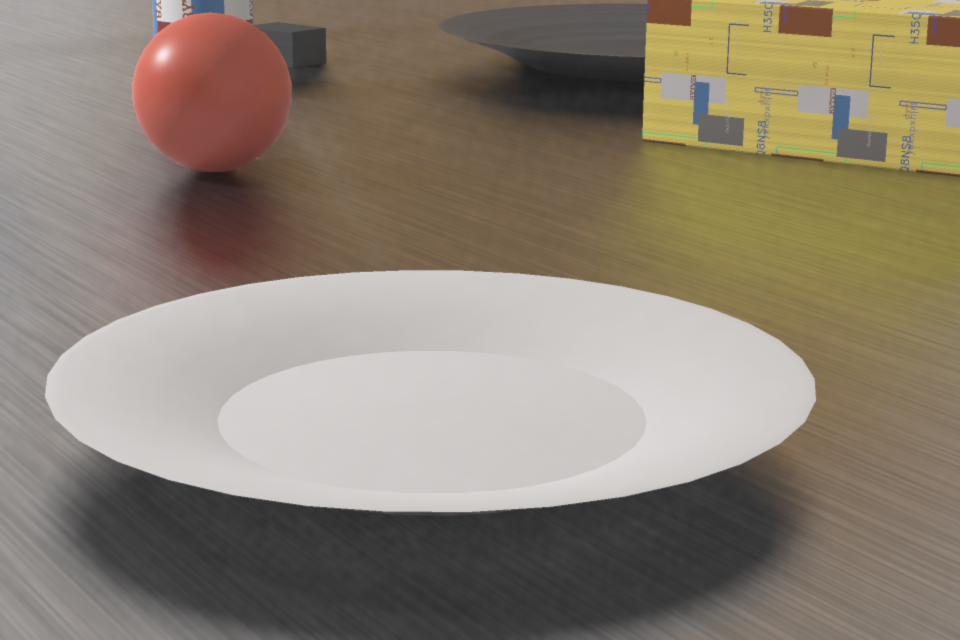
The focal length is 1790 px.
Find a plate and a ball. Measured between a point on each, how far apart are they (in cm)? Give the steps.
Plate: pixel (430, 391), depth ≈ 47.4 cm
Ball: pixel (212, 92), depth ≈ 72.4 cm
Offset in the image plane ≈ 14.6 cm
Depth offset = 72.4 − 47.4 = 25.0 cm
Total distance = √(offset in the image plane² + depth offset²) = √(14.6² + 25.0²) = 29.0 cm
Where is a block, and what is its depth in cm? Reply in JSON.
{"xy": [297, 43], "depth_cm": 105.1}
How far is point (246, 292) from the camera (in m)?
0.521
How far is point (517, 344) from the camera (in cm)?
50.8
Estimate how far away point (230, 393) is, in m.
0.470
